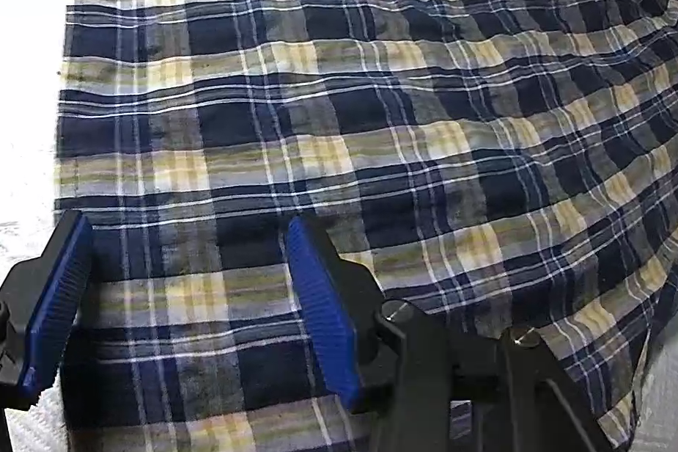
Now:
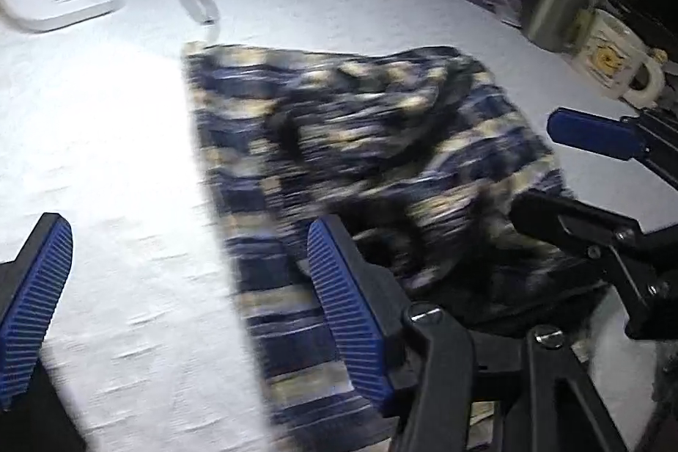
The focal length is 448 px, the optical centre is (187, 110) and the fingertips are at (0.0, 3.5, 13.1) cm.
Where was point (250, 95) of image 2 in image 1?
out of view
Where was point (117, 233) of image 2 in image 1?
out of view
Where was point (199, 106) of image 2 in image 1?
out of view
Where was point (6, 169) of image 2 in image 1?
out of view
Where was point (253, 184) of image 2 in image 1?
[126, 109]
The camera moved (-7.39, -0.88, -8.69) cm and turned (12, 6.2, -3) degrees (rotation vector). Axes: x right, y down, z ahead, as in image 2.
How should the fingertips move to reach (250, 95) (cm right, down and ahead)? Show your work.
Match in image 1: out of view, so can't triangulate
Depth by eye ~ 28.5 cm
Right of the camera = (x - centre x) * depth / focal length = (250 - 187) * 28.5 / 448 = 4.0 cm
Down from the camera = (y - centre y) * depth / focal length = (95 - 110) * 28.5 / 448 = -1.0 cm
From the fingertips = (right, down, depth) - fingertips = (4.0, -1.0, 28.5) - (0.0, 3.5, 13.1) = (4.0, -4.5, 15.4) cm
Between the fingers? no
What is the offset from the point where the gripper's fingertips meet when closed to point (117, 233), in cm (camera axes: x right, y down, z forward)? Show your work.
Match in image 1: out of view, so can't triangulate
Depth by eye ~ 21.3 cm
Right of the camera ~ -3.4 cm
Down from the camera ~ 6.1 cm
From the fingertips = (right, down, depth) - fingertips = (-3.4, 6.1, 21.3) - (0.0, 3.5, 13.1) = (-3.4, 2.6, 8.2) cm
Between the fingers? no
